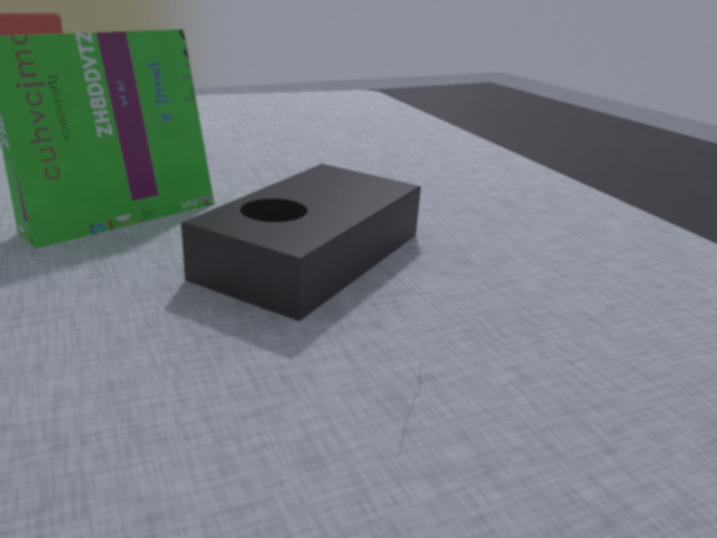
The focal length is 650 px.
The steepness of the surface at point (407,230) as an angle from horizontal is 90°.
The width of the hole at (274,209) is 2.7 cm.
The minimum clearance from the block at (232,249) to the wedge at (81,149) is 4.7 cm.
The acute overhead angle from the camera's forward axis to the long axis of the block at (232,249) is 28°.
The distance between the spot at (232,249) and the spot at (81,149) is 9.9 cm.
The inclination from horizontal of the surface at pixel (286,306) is 90°.
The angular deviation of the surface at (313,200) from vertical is 90°.
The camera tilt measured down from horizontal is 26°.
